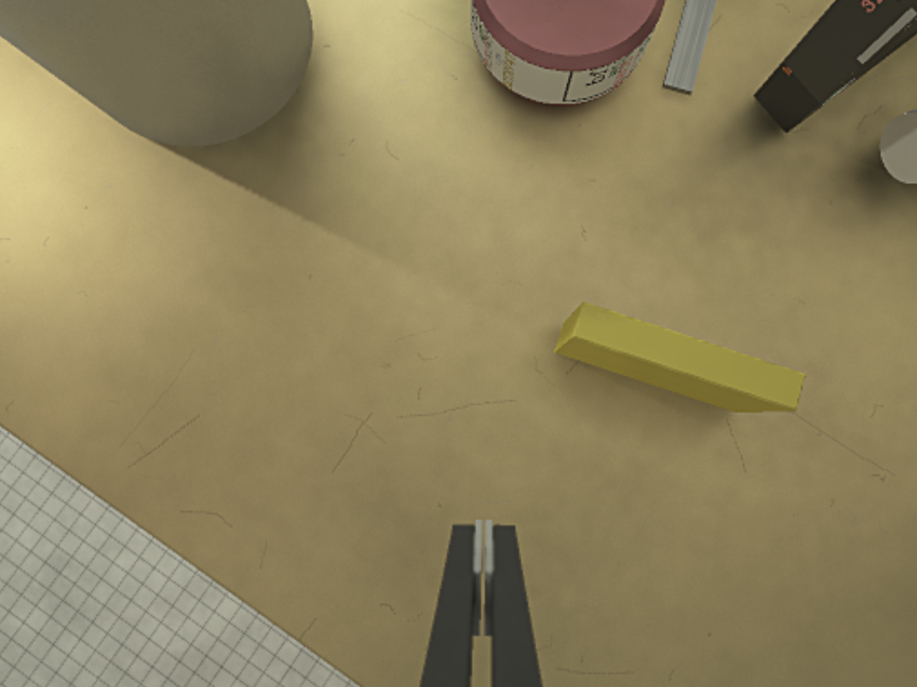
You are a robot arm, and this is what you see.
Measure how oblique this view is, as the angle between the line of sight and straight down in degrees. 8 degrees
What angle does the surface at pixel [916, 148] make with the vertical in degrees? 0 degrees
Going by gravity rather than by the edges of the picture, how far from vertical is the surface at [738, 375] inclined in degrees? 90 degrees
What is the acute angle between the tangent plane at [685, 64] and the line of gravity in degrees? 90 degrees
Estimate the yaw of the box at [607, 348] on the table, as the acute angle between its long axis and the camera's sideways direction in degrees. 19 degrees
